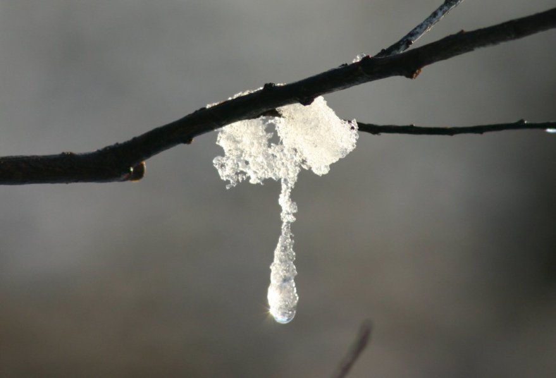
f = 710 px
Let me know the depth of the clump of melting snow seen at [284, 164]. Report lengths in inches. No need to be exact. Roughly 6 in.
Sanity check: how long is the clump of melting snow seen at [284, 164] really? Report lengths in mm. Roughly 44 mm.
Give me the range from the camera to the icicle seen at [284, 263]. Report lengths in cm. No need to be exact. Roughly 15 cm.
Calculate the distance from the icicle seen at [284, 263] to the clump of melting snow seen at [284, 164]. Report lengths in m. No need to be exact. Roughly 0.02 m.
